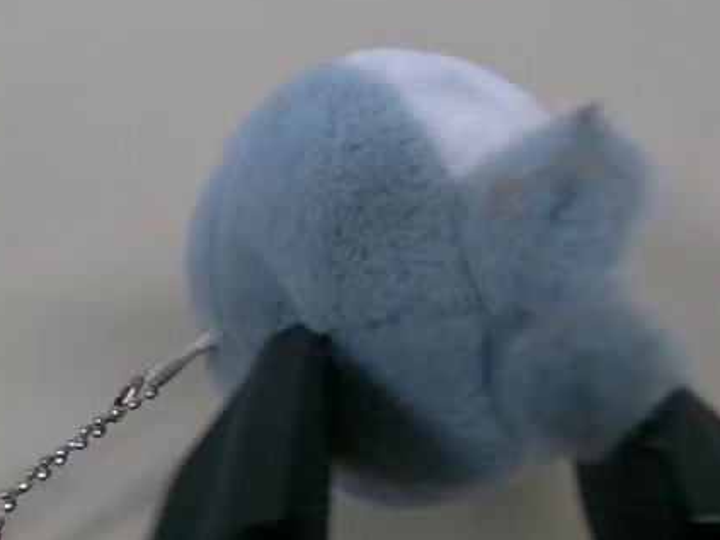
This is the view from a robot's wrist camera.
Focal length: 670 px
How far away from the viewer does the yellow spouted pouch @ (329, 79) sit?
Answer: I can't answer that: there isn't a yellow spouted pouch in the photo.
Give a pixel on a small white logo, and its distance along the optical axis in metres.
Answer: No small white logo in view, so I can't say.
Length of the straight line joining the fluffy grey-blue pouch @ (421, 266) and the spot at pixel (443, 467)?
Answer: ~0.025 m
